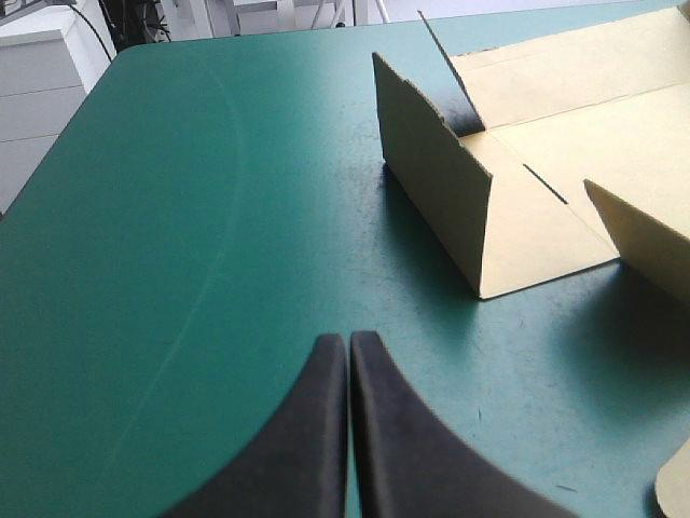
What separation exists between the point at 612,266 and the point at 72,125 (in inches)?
20.47

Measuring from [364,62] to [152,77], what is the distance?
25.3cm

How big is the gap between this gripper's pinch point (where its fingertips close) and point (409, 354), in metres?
0.20

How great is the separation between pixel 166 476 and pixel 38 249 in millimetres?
230

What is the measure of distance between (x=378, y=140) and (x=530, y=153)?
5.28 inches

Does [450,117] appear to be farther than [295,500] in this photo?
Yes

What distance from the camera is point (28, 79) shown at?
1.44 m

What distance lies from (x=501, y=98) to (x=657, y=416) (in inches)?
13.04

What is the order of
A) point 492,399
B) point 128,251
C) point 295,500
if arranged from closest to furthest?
point 295,500
point 492,399
point 128,251

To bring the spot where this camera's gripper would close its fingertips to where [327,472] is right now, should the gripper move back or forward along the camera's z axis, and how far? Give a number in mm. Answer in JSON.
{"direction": "back", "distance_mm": 52}

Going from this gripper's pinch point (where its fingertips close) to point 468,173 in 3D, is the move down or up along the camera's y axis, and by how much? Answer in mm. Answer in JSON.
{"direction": "up", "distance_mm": 65}

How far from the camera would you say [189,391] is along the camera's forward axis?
1.011 feet

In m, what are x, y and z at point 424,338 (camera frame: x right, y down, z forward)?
(0.051, 0.064, 0.324)

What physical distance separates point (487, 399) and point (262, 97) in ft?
1.34

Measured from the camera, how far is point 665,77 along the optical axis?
530 mm

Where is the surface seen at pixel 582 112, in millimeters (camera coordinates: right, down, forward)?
(227, -112, 505)

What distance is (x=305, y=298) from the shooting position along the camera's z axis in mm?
356

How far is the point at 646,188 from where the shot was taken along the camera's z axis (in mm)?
415

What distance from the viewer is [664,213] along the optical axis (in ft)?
1.29

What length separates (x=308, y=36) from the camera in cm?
70.1

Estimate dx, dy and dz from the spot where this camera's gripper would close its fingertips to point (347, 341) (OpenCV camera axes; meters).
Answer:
(0.002, 0.030, 0.181)

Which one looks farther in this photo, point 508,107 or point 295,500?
point 508,107

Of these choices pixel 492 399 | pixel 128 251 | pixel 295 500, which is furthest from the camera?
pixel 128 251

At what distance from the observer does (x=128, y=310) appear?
35.9 cm

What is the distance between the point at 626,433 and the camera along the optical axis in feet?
0.89

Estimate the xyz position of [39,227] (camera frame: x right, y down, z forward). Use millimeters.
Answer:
(-244, -4, 435)

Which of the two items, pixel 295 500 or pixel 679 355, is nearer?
pixel 295 500
